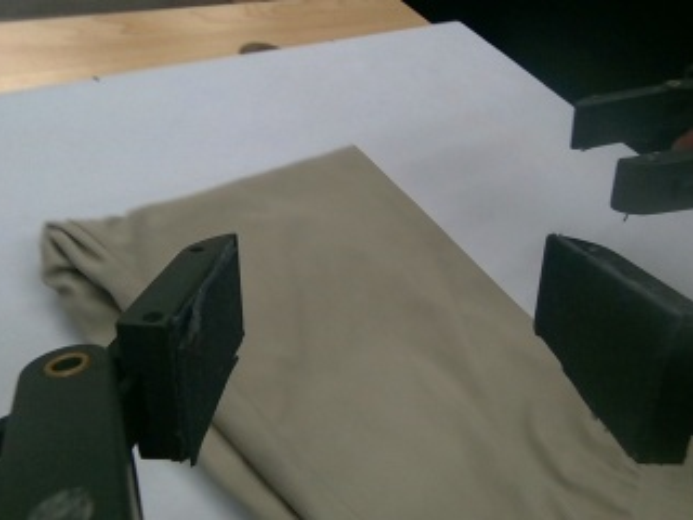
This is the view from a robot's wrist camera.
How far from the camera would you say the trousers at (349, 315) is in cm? 23.1 cm.
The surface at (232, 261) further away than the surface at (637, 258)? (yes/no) No.
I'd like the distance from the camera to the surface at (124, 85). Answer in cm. 28.4 cm.
